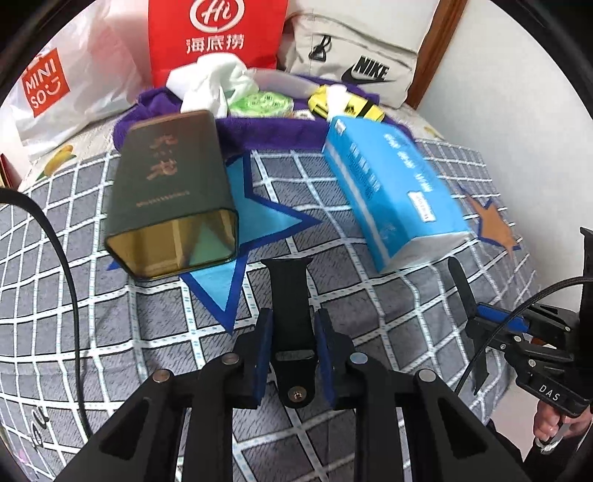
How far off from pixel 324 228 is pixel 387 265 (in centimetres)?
6.0

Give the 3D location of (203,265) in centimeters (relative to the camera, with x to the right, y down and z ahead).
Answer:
(-6.4, 0.6, 15.4)

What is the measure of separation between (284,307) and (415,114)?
0.62 meters

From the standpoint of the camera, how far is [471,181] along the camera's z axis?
1.055 ft

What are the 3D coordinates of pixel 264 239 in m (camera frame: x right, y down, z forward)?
(-0.022, -0.014, 0.176)

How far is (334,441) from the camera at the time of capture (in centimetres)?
11.2

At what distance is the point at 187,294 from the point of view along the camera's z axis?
0.14 metres

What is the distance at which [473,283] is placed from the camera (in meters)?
0.20

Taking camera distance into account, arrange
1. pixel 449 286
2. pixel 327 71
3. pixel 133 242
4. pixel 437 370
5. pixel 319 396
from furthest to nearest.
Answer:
pixel 327 71 > pixel 449 286 > pixel 437 370 > pixel 319 396 > pixel 133 242

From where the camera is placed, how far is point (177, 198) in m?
0.10

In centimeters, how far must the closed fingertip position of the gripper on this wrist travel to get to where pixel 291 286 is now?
1.8

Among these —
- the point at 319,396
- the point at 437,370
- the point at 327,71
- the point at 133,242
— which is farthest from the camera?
the point at 327,71

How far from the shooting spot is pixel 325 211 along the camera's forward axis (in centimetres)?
19.8

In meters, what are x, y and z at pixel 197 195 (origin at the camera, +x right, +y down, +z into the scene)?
(-0.050, -0.033, 0.109)

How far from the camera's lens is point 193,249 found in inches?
5.18

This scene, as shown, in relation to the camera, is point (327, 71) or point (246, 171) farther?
point (327, 71)

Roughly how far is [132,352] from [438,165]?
450 millimetres

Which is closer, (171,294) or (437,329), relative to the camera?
(171,294)

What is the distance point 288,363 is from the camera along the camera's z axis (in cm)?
11.4

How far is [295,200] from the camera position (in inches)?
7.70

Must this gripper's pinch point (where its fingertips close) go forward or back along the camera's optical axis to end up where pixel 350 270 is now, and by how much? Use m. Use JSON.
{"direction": "forward", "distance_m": 0.042}

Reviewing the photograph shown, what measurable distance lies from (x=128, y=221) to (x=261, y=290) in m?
0.10

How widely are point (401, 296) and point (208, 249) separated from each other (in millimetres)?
151

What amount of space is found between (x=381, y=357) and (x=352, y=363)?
0.09m

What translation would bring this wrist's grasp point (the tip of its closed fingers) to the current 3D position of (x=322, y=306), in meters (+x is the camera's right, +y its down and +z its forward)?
(0.021, -0.001, 0.025)

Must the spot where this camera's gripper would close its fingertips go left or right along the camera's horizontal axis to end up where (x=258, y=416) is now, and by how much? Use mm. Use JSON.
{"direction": "left", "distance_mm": 21}

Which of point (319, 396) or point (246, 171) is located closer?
point (319, 396)
